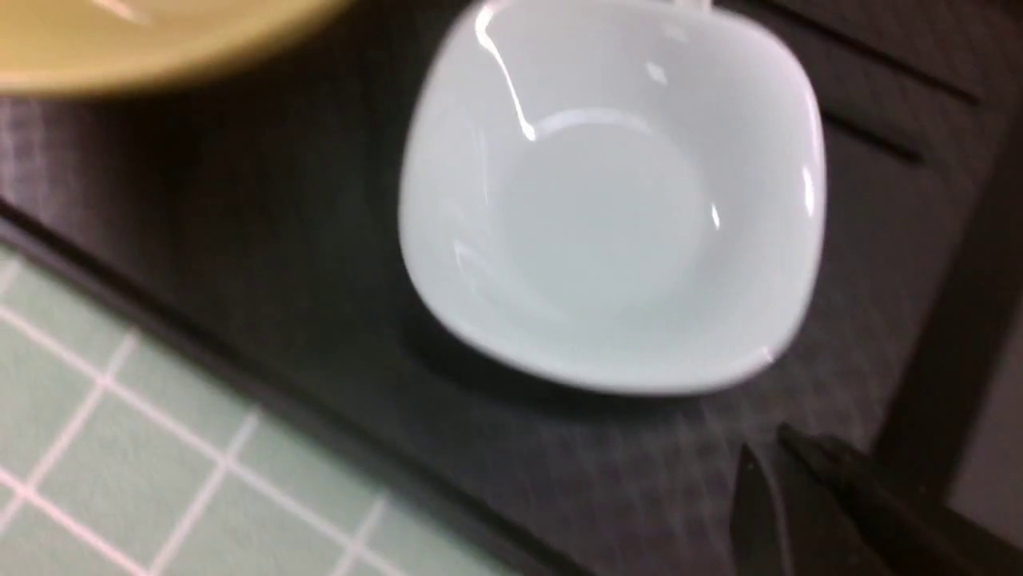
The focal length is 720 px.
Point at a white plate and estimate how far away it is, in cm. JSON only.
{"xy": [612, 202], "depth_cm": 24.4}
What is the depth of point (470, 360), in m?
0.23
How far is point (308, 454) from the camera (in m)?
0.23
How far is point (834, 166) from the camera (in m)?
0.26
